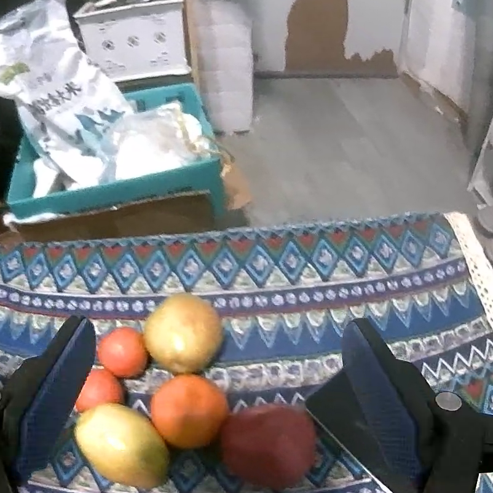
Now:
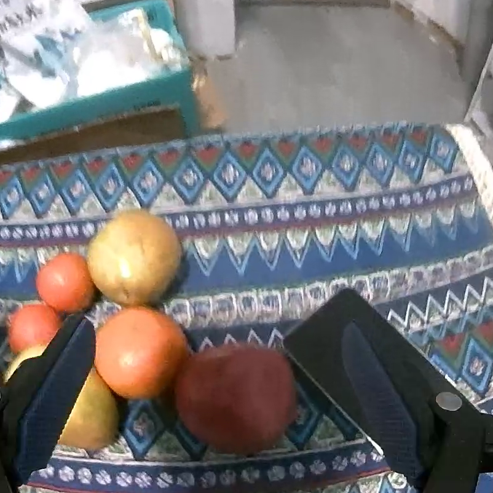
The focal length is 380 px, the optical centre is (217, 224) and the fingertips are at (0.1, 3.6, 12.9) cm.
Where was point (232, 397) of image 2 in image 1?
[263, 444]
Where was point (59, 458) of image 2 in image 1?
out of view
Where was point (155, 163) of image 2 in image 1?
[196, 251]
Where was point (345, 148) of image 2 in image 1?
[356, 239]
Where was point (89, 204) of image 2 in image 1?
[138, 284]
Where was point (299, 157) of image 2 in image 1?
[318, 248]
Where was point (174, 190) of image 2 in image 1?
[213, 276]
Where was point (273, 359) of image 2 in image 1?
[296, 415]
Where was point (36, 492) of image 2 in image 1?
out of view
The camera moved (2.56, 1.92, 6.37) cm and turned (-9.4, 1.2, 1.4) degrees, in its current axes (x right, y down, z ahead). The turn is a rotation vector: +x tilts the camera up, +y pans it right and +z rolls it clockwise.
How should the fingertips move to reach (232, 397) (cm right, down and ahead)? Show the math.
In image 1: (263, 444)
Lens distortion: too large to triangulate
Depth by eye ≈ 19.0 cm
Right of the camera ≈ 0.8 cm
Down from the camera ≈ 9.3 cm
Offset = (right, down, depth) - fingertips = (0.8, 9.3, 19.0) - (0.1, 3.6, 12.9) = (0.7, 5.7, 6.1) cm
If I closed now, would that point be between the fingertips? no
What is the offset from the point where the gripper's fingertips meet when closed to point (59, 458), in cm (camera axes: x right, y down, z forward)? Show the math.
In image 1: out of view, so can't triangulate
Depth by eye ≈ 21.5 cm
Right of the camera ≈ -11.2 cm
Down from the camera ≈ 16.6 cm
Offset = (right, down, depth) - fingertips = (-11.2, 16.6, 21.5) - (0.1, 3.6, 12.9) = (-11.3, 13.0, 8.6) cm
If I closed now, would that point be between the fingertips? no
